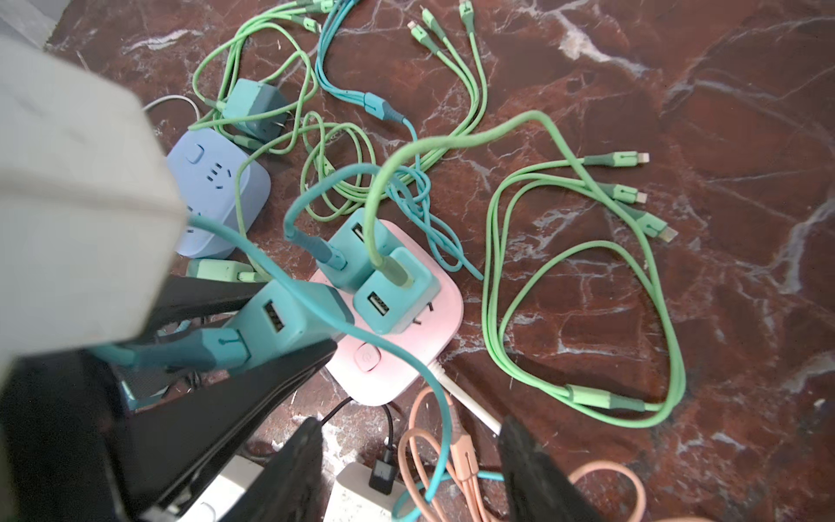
Turn this photo 90° to the right: does the pink socket @ (387, 374) end up above or below the blue power strip @ (216, 190)? below
Trading the positions of the pink socket @ (387, 374) and the blue power strip @ (216, 190), which of them, the pink socket @ (387, 374) or the blue power strip @ (216, 190), moves to the left? the pink socket
If fog creeps into the image from the bottom edge, which of the pink socket @ (387, 374) or the blue power strip @ (216, 190) is swallowed first? the pink socket
